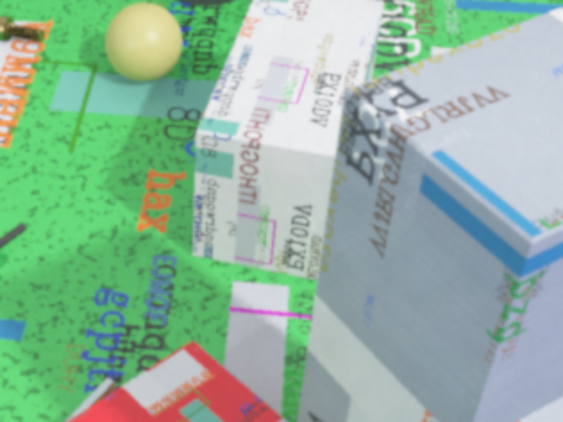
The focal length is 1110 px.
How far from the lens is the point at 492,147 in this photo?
0.274 meters

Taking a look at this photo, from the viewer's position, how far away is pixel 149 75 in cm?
61.2

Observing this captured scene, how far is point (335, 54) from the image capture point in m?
0.525

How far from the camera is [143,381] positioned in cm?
43.3

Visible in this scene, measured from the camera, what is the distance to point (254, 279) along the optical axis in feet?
1.699

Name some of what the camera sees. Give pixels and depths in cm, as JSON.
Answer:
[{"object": "bolt", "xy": [16, 31], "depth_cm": 64.2}, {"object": "box", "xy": [279, 127], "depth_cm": 48.2}, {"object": "ball", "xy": [143, 42], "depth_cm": 59.8}]

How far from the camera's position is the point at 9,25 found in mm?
643

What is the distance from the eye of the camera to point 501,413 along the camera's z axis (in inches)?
11.79
